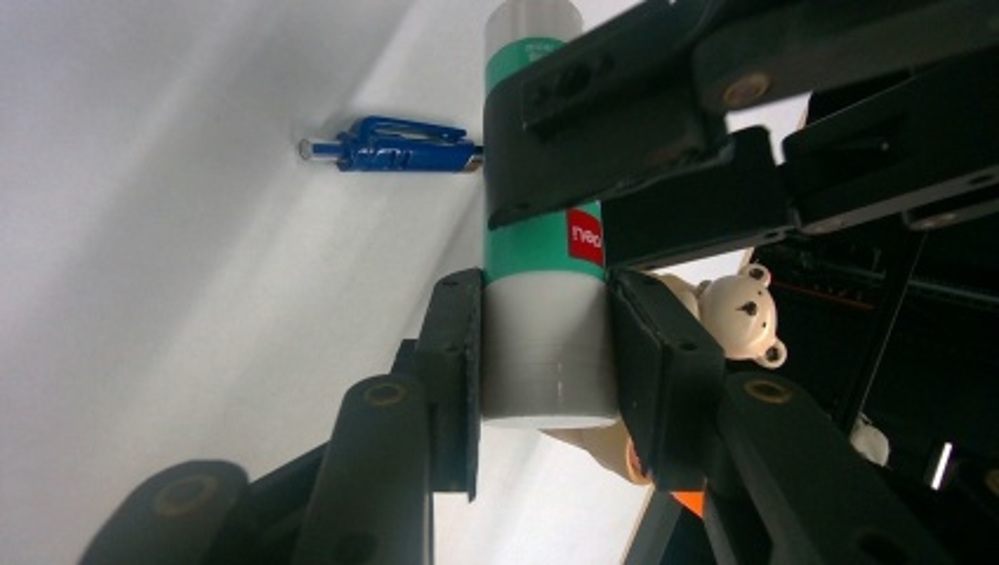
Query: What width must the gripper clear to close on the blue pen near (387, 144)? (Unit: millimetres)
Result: approx. 15 millimetres
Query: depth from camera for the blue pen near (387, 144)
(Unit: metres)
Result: approx. 0.148 metres
